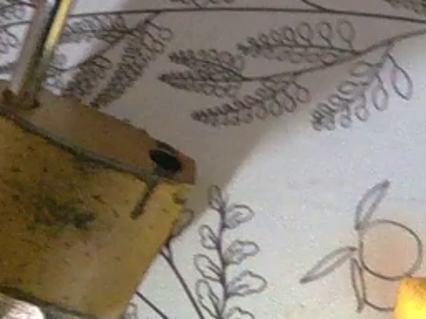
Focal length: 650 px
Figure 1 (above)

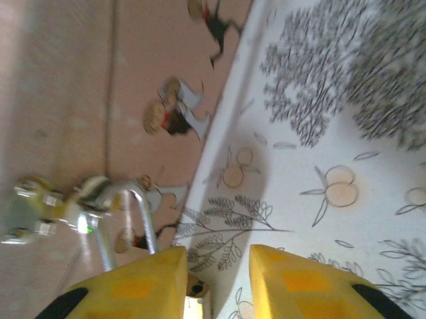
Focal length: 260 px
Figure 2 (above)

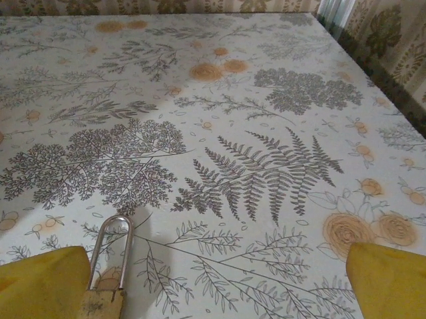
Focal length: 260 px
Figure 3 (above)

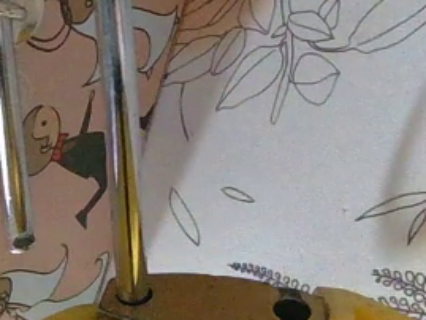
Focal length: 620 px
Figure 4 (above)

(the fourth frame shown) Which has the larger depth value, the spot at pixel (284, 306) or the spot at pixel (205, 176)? the spot at pixel (205, 176)
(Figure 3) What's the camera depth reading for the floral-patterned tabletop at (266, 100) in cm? 29.7 cm
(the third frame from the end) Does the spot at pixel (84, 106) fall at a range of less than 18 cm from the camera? yes
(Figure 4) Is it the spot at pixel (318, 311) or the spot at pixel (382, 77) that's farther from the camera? the spot at pixel (382, 77)
